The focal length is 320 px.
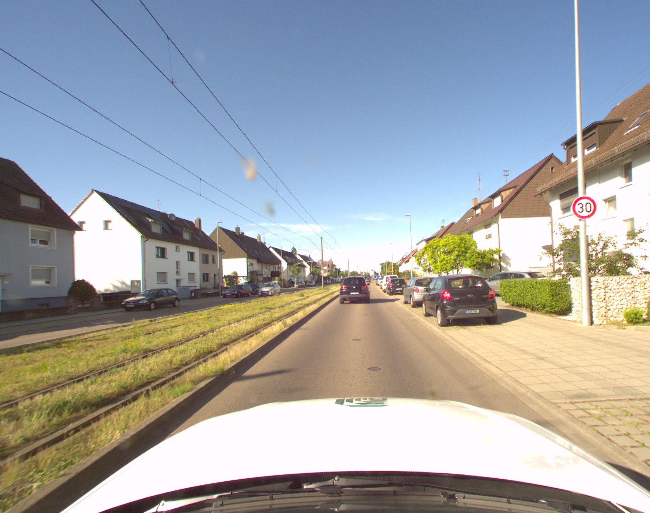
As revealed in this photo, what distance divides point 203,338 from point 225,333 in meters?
0.86

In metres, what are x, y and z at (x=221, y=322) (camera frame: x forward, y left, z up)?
(11.71, 3.60, -2.34)

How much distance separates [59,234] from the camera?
26.6m

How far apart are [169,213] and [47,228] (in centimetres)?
2137

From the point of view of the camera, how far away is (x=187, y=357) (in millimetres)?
6385

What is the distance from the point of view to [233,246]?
64947 mm

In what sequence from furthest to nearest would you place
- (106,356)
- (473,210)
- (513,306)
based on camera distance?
(473,210) → (513,306) → (106,356)

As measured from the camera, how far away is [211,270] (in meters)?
50.2

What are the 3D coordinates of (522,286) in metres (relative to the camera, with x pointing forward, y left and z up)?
(10.94, -7.26, -1.10)

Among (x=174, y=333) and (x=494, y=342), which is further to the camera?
(x=174, y=333)

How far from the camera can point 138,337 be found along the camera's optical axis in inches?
346

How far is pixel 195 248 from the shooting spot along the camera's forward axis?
4604 centimetres

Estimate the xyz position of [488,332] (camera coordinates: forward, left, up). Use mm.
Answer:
(7570, -4156, -1881)

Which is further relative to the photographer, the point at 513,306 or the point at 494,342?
the point at 513,306

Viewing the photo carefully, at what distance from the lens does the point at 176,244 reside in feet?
137

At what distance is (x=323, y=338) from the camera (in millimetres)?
8025

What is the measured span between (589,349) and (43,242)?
109ft

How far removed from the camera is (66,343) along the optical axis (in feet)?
29.2

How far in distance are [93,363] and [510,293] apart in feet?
42.5

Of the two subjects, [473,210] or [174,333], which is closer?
[174,333]

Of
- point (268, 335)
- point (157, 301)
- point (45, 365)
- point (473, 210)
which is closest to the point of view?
point (45, 365)

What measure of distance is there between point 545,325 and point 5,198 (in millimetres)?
32366

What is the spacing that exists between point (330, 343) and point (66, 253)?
92.4 ft
